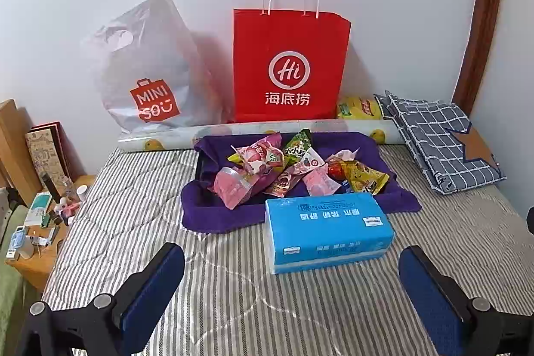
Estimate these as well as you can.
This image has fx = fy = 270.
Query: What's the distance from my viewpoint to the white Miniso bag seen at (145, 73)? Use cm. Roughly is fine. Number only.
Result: 42
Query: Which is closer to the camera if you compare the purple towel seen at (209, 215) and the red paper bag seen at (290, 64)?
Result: purple towel
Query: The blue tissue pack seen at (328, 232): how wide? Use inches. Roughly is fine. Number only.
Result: 4
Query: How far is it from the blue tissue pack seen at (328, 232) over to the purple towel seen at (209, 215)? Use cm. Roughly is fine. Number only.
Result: 16
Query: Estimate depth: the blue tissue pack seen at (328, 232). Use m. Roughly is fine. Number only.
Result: 0.31
